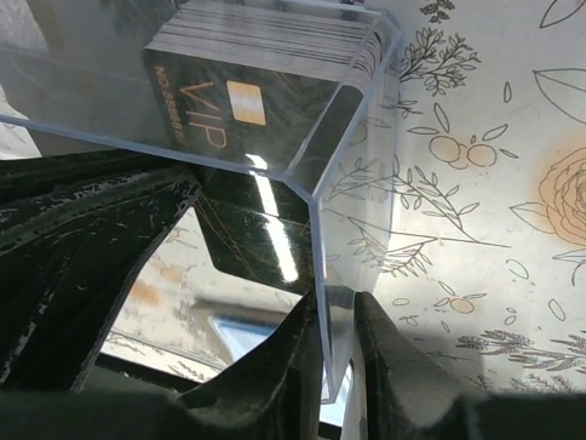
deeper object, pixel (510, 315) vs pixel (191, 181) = Pixel (510, 315).
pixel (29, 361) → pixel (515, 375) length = 18.8 centimetres.
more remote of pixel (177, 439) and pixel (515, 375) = Pixel (515, 375).
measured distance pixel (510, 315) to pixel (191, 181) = 12.8 centimetres.
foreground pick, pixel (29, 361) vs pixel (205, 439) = Pixel (205, 439).
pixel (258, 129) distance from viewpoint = 12.2 centimetres.
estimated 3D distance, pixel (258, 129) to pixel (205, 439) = 8.8 centimetres.
